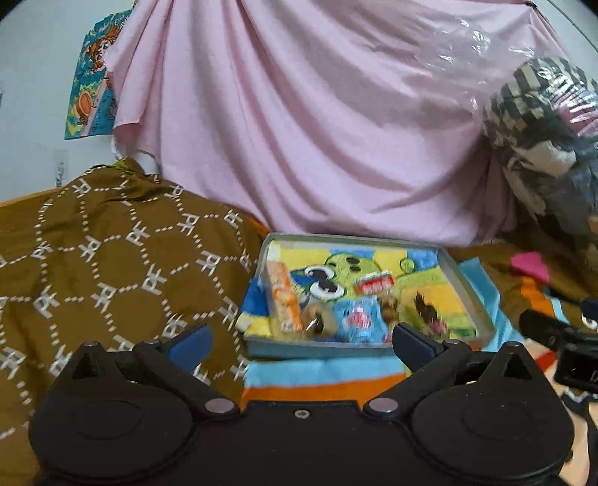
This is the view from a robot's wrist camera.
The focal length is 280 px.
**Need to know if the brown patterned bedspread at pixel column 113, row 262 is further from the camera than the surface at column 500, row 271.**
no

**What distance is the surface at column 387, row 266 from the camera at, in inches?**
The camera is 19.6 inches from the surface at column 387, row 266.

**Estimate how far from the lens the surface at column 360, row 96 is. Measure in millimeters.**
Estimated at 494 millimeters.

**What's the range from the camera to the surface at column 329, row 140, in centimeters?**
About 51.3 centimeters from the camera.

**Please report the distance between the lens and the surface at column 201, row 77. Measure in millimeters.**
Maybe 432 millimeters.

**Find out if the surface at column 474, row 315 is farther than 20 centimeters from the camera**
yes

